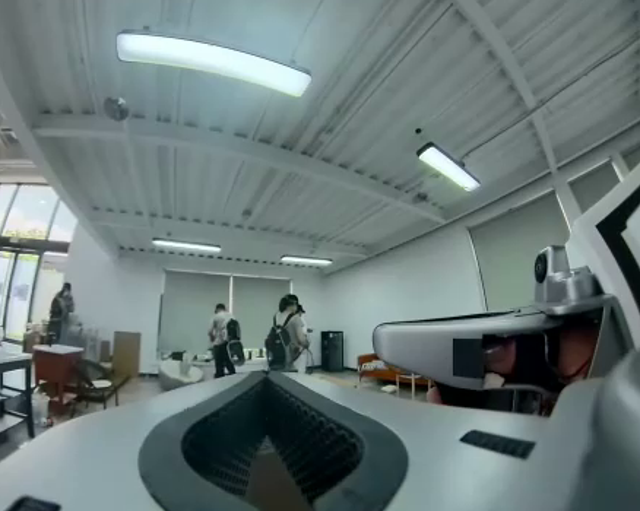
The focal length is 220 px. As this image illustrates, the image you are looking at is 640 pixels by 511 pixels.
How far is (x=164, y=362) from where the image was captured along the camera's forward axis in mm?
3391

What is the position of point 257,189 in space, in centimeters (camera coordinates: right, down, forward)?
(-79.0, -88.6, 274.6)

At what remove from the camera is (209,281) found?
5162 millimetres

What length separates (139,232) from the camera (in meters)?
3.319

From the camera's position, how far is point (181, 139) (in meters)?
1.532

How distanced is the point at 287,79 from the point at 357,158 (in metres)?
1.388

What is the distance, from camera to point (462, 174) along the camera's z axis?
7.606 feet

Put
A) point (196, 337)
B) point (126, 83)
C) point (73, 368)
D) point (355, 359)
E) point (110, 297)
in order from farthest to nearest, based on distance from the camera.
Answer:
point (355, 359) → point (196, 337) → point (110, 297) → point (73, 368) → point (126, 83)

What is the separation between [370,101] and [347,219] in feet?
7.323

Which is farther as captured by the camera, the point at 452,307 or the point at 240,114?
the point at 452,307

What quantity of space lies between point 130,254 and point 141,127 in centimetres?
401.3

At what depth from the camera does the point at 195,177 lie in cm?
230.4

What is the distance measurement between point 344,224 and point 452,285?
89.46 inches

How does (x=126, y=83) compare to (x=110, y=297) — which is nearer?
(x=126, y=83)

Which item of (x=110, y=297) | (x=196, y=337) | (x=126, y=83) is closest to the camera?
(x=126, y=83)

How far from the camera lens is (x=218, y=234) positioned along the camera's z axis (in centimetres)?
349.2

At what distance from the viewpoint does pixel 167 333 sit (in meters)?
4.208

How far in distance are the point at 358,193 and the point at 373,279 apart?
272.0 cm

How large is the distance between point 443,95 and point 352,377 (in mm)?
5159

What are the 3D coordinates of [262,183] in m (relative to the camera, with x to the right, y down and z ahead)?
(-0.701, -0.924, 2.640)

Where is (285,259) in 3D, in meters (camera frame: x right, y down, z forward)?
(-0.685, 0.074, 4.420)

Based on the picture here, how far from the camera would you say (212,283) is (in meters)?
5.194
